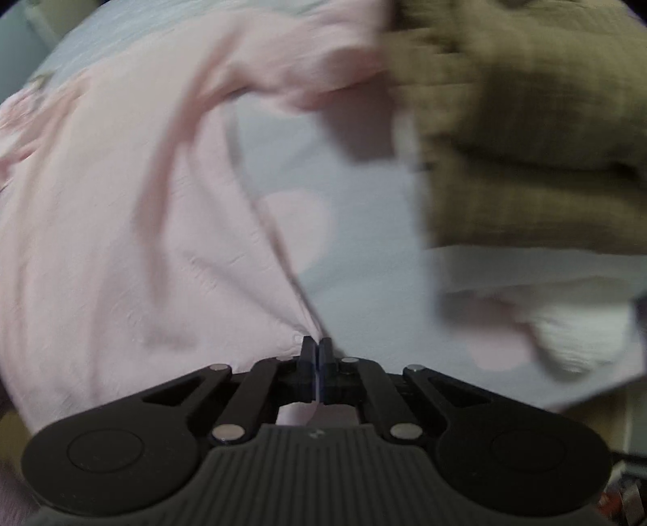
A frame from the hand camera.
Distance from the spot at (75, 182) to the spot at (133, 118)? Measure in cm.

10.7 cm

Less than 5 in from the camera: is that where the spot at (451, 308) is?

Nope

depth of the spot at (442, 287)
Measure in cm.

19.7 cm

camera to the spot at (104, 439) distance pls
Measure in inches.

1.8 in

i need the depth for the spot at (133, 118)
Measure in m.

0.287 m

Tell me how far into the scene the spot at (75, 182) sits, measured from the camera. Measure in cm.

27.3 cm

